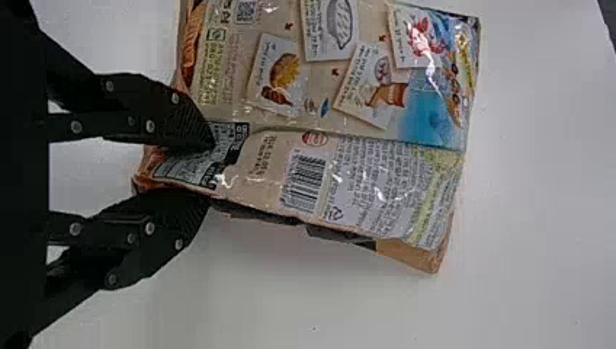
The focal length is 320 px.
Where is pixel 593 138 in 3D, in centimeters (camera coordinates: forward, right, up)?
(30.1, 27.0, 3.3)

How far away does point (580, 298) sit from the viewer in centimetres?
24.5

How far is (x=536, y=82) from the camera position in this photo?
0.309 meters

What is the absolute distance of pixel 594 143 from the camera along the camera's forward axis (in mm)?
300

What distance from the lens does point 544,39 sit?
32.9 centimetres

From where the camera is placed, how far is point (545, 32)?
33.4 centimetres

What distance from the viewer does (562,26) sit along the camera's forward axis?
0.343 m

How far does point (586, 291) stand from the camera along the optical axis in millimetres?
248

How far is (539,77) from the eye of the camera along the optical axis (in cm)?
31.1

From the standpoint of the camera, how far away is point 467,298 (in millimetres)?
227
